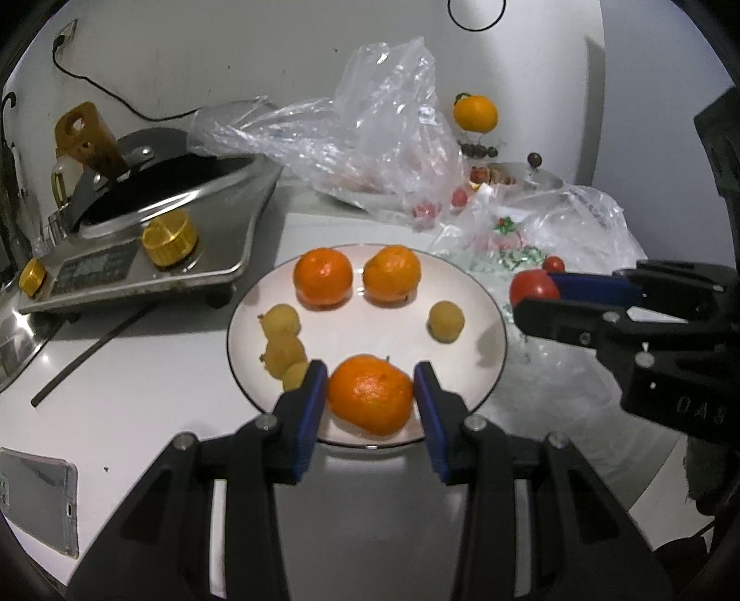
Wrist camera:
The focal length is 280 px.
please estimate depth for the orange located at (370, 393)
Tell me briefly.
About 11.0 centimetres.

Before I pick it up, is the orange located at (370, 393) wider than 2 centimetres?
Yes.

